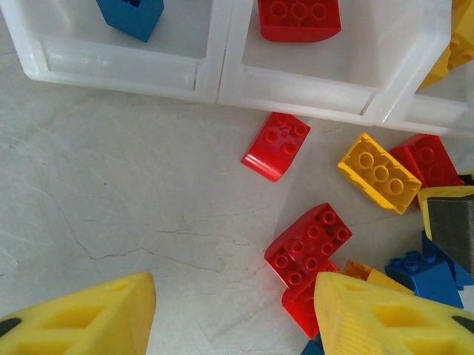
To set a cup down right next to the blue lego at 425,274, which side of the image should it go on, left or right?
Right.

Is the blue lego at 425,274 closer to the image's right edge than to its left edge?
Yes.

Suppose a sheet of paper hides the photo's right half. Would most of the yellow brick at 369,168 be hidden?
Yes.

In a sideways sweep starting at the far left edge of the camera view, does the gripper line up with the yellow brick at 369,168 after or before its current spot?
After.

